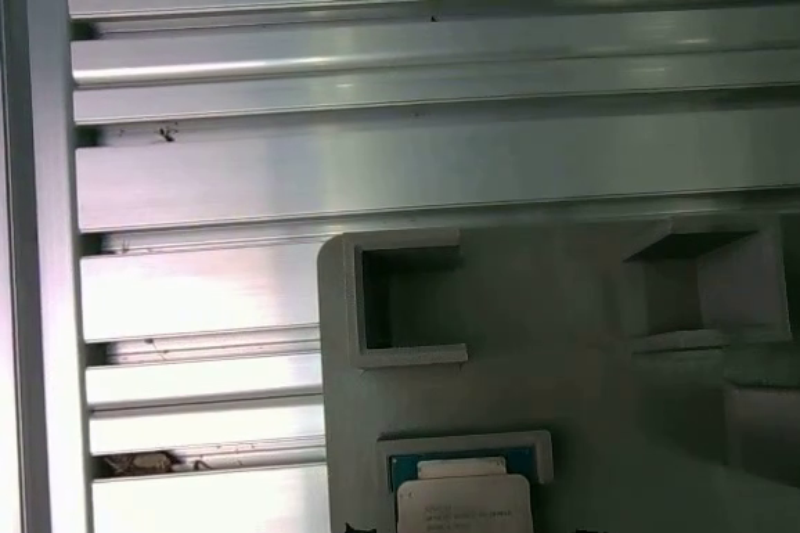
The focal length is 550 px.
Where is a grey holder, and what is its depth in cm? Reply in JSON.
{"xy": [702, 276], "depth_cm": 19.1}
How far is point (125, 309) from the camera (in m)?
0.20
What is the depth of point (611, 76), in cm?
20.4
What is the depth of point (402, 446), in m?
0.18
